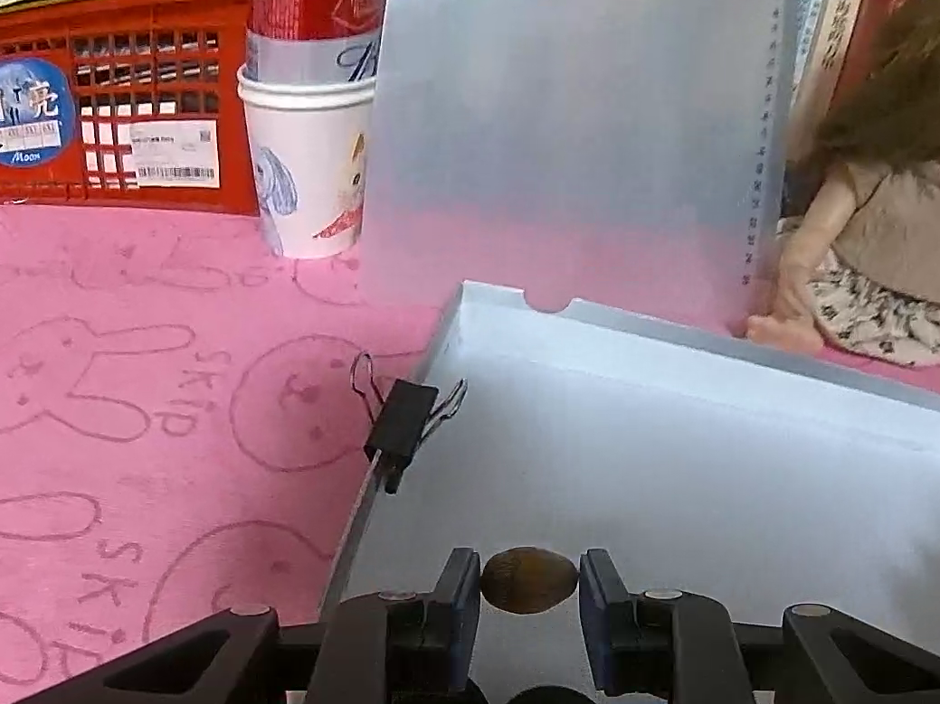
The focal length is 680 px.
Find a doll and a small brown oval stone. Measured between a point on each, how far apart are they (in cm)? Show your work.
Doll: pixel (906, 258), depth ≈ 34.8 cm
Small brown oval stone: pixel (525, 581), depth ≈ 15.9 cm
Difference across the image ≈ 25.5 cm
Depth difference = 34.8 − 15.9 = 18.9 cm
Distance = √(difference across the image² + depth difference²) = √(25.5² + 18.9²) = 31.7 cm
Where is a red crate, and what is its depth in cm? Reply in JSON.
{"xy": [157, 55], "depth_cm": 30.5}
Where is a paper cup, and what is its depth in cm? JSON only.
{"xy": [308, 136], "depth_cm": 28.9}
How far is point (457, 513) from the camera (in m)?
0.225
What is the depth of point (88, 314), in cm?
27.4
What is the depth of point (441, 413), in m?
0.259
